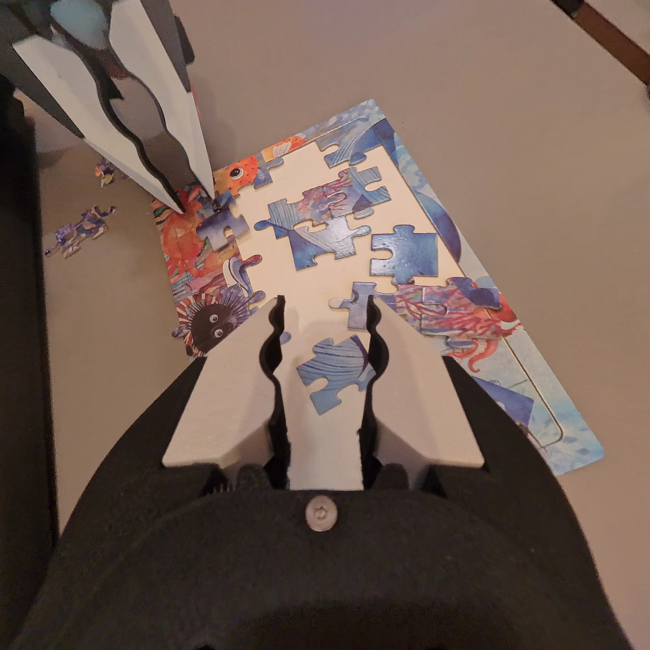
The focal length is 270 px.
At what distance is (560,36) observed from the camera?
0.223 metres

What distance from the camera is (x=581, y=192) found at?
18.7cm

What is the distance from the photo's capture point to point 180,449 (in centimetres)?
6.4

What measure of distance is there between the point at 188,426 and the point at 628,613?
0.722ft

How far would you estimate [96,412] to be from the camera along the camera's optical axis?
202 mm

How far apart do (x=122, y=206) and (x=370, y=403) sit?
29.7 cm

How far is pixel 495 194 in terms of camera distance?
0.646 feet

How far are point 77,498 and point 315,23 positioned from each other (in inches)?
18.18

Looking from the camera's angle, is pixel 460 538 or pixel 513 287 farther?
pixel 513 287

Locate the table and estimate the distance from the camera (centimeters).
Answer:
(102, 298), 22.9 centimeters

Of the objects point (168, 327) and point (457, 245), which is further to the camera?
point (168, 327)

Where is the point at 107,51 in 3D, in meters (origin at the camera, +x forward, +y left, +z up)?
(0.167, 0.134, 0.168)

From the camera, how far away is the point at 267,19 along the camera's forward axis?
0.949 ft

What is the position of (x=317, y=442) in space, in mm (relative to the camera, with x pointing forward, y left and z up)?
(172, 5, -74)

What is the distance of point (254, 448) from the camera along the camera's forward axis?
0.067 metres

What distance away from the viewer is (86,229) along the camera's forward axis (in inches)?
9.90

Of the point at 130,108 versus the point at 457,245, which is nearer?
the point at 457,245

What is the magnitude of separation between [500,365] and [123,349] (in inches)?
10.58
